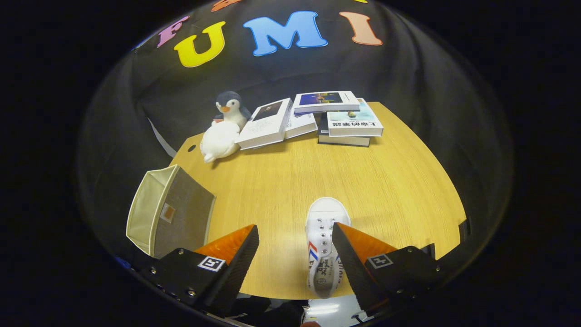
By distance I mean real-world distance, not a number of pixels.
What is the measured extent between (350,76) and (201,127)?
0.932m

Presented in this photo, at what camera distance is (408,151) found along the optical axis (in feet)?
1.176

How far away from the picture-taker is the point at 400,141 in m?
0.390

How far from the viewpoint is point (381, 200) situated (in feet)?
0.957

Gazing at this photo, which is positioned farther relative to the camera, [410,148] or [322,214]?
[410,148]

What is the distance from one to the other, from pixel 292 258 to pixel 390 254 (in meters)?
0.252

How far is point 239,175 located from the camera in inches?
17.64

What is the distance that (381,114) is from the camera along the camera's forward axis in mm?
508

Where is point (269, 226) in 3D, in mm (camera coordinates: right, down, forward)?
(-59, 153, 318)

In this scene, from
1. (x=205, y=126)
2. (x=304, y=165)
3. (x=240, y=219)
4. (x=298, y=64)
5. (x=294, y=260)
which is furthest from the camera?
(x=205, y=126)

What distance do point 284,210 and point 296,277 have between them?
0.181 metres

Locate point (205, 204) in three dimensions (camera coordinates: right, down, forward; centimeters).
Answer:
(-25.3, 11.3, 35.8)

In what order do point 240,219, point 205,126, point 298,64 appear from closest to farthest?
point 240,219
point 298,64
point 205,126

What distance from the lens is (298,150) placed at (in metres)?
0.461

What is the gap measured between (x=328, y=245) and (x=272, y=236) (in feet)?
0.455

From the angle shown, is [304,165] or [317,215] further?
[304,165]

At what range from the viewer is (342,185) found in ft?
1.136

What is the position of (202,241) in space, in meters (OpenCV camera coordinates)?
(-0.244, 0.220, 0.293)

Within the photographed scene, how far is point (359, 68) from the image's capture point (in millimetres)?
514

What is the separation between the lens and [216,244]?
0.096 metres

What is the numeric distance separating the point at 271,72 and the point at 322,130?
0.460 m

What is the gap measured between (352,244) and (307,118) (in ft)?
1.513

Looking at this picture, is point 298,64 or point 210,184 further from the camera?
point 298,64
